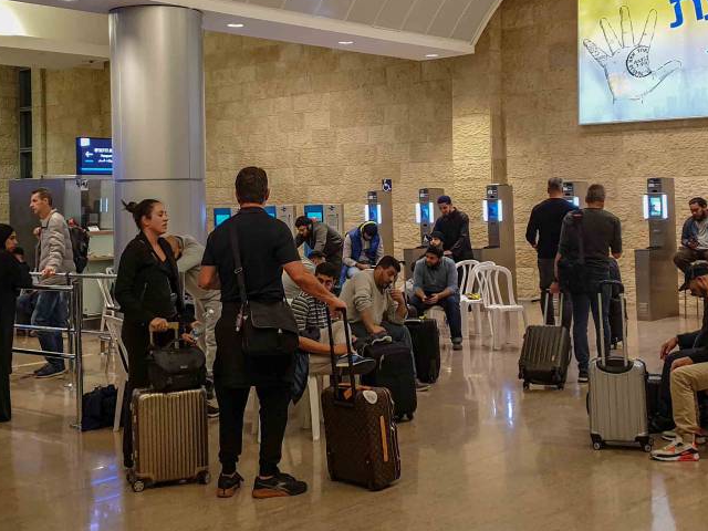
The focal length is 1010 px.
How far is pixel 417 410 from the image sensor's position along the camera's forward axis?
706cm

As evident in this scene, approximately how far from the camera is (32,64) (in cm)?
1593

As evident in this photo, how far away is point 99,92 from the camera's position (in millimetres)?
19804

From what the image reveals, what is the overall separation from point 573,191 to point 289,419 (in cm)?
773

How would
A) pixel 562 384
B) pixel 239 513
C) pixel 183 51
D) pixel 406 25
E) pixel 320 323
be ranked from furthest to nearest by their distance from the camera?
pixel 406 25
pixel 183 51
pixel 562 384
pixel 320 323
pixel 239 513

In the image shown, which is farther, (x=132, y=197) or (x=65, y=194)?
(x=65, y=194)

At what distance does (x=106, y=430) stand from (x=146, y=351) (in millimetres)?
994

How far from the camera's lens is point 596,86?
1362 centimetres

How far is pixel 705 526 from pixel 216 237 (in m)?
2.56

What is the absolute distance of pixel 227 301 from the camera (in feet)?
16.2

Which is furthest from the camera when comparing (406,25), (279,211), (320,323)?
(279,211)

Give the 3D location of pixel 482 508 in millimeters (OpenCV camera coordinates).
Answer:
(594, 1116, 4807)

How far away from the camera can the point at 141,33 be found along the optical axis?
900 centimetres

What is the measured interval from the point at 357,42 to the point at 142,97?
406 centimetres

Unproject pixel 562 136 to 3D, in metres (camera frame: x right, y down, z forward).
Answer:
(2.89, -1.79, 14.00)

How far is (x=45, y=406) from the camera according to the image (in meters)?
7.39

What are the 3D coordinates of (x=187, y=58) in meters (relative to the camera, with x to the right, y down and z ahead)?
(-1.53, -1.90, 9.13)

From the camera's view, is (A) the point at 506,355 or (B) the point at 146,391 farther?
(A) the point at 506,355

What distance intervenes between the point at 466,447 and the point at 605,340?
1.39 m

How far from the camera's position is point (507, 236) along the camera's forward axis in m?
14.0

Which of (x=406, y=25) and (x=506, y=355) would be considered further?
(x=406, y=25)

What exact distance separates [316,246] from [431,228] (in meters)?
4.51

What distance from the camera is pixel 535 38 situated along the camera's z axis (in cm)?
1411
